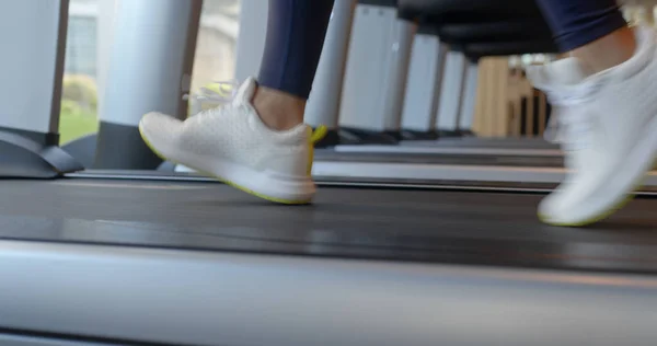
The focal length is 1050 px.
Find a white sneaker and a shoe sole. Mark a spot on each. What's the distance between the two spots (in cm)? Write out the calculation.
White sneaker: pixel (238, 148), depth ~ 151.9 cm
Shoe sole: pixel (240, 171), depth ~ 153.4 cm
Offset across the image ~ 3.3 cm
Depth offset = 153.4 - 151.9 = 1.5 cm
Total distance = sqrt(offset across the image**2 + depth offset**2) = sqrt(3.3**2 + 1.5**2) = 3.6 cm
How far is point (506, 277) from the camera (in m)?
1.01
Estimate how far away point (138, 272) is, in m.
1.09
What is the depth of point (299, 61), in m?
1.50
